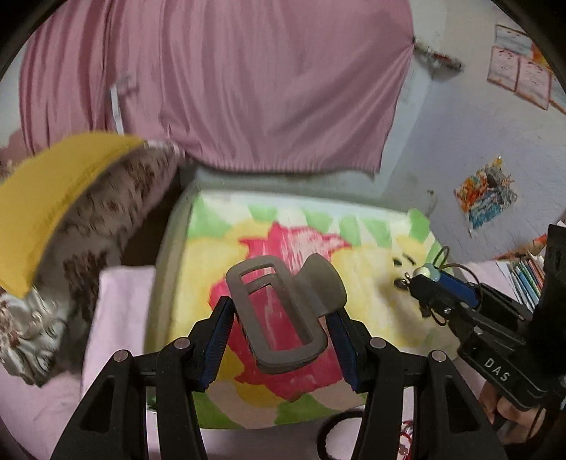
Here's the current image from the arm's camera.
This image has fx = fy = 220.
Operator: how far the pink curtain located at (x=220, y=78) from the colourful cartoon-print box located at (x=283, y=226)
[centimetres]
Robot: approx. 99.1 centimetres
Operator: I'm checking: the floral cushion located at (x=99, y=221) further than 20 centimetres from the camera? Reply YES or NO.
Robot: YES
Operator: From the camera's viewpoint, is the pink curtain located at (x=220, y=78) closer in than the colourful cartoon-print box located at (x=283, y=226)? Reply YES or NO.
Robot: NO
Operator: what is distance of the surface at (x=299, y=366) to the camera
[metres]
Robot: approx. 0.092 metres
